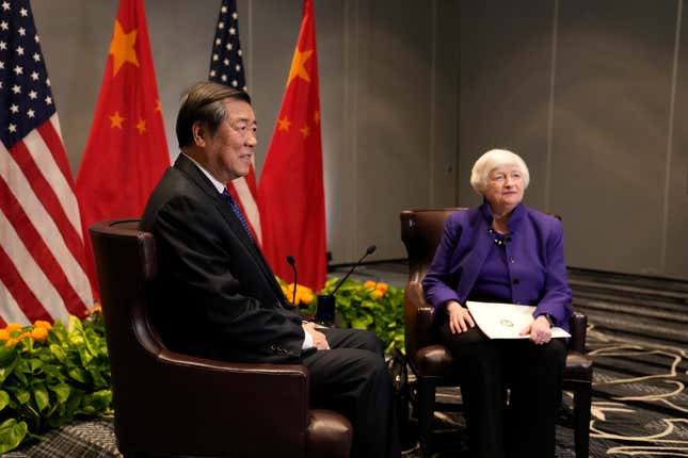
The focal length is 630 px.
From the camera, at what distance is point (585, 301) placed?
221 inches

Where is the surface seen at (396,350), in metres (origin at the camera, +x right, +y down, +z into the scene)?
(0.23, 0.53, 2.72)

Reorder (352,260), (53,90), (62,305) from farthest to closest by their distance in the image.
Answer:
(352,260) → (53,90) → (62,305)

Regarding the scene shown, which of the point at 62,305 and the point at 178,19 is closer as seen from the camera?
the point at 62,305

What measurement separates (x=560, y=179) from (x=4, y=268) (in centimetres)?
613

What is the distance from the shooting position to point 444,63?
8359mm

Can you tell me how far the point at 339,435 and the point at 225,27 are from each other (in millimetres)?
3783

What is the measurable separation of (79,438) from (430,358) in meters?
1.48

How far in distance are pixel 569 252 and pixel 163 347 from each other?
22.1ft

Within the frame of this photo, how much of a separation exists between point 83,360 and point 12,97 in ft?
5.64

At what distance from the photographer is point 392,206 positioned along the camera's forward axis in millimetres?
7859

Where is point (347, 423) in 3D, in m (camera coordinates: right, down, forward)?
(0.01, 0.50, 1.62)

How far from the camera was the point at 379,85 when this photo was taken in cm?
754

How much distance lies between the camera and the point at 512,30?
7.97 m

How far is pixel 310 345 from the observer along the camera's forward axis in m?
1.84

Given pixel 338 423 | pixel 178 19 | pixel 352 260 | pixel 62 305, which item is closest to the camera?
pixel 338 423

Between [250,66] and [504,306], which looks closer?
[504,306]

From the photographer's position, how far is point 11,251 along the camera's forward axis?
11.7ft

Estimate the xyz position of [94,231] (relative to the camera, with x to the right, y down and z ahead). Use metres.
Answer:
(-0.67, 0.01, 1.70)

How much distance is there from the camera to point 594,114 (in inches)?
284

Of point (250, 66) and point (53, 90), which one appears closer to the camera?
point (53, 90)

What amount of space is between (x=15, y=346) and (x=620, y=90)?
6536 mm

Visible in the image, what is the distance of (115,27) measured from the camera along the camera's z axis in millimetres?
4066
